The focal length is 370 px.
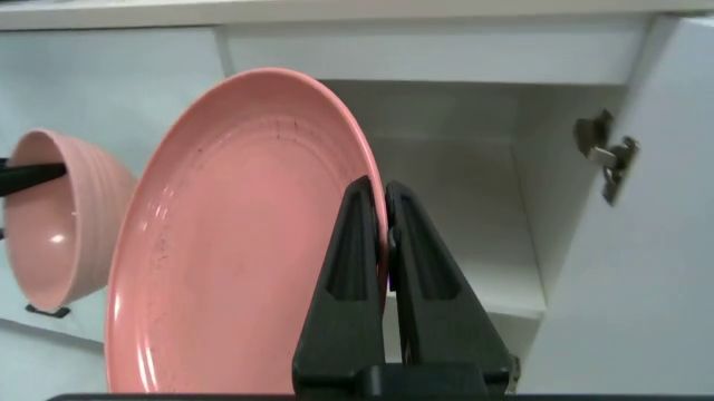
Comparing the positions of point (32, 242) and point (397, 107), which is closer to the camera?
point (32, 242)

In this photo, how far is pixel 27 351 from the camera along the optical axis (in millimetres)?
947

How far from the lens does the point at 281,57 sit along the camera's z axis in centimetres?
34.6

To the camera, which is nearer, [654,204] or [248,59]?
[654,204]

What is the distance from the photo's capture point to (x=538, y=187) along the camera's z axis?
545mm

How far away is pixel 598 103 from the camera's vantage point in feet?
1.187

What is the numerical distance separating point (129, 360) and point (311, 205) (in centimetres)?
11.9

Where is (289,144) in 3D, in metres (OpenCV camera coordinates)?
(-0.028, -0.027, 0.163)

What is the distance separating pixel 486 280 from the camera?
50.2 centimetres

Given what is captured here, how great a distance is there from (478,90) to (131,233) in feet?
2.467

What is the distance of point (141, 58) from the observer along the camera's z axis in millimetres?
375

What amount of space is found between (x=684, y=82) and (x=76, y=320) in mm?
1009

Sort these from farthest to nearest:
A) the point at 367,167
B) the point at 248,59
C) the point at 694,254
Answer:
the point at 248,59 > the point at 694,254 > the point at 367,167

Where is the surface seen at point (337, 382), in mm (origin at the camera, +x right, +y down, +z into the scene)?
(-3, 31, 64)

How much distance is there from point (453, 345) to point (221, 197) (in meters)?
0.144

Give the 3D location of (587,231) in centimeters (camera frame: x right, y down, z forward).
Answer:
(22.9, 2.6, 35.7)

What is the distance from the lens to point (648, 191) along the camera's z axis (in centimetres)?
27.2

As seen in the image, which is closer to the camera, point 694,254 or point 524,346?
point 694,254

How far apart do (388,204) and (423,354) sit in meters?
0.052

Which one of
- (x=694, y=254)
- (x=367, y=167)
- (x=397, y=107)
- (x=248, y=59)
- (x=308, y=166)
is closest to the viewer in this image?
(x=367, y=167)

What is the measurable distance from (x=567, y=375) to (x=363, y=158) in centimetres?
41.0

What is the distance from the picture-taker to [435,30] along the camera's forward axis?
29.7 centimetres

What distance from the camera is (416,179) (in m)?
0.730
